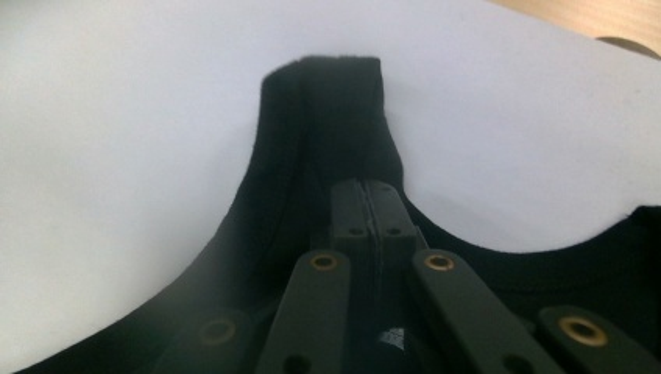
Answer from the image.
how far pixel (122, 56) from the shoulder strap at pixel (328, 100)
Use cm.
~12.7 cm.
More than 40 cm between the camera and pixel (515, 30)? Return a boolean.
False
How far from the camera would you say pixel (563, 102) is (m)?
~0.162 m.
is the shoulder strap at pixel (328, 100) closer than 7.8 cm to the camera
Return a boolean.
False
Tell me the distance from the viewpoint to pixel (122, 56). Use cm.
~18.3 cm.
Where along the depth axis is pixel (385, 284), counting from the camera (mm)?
~83 mm.
